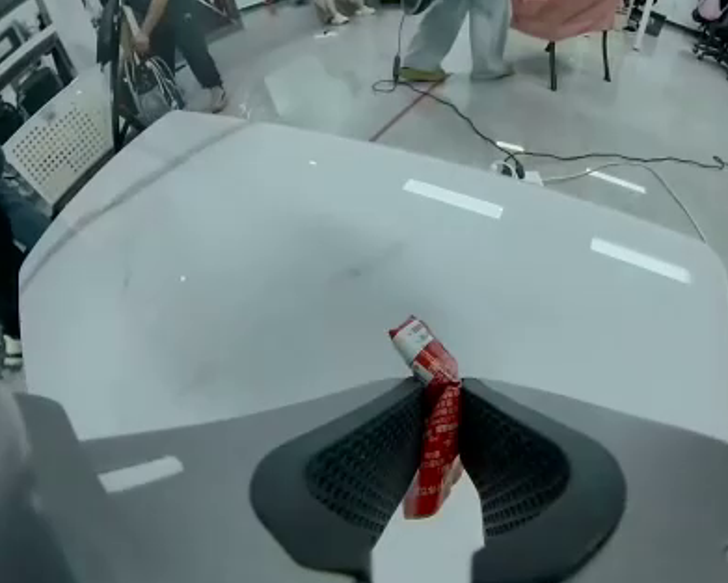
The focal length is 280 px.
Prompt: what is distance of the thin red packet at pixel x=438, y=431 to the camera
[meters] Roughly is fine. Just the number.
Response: 0.10

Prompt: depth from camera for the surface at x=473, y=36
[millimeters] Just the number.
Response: 924

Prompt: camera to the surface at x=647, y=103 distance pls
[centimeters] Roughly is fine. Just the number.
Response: 76

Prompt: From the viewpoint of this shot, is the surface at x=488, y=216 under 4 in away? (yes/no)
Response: no

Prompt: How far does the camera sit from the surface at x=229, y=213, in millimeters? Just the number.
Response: 294

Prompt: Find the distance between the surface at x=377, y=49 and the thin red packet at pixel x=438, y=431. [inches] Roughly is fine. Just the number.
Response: 94

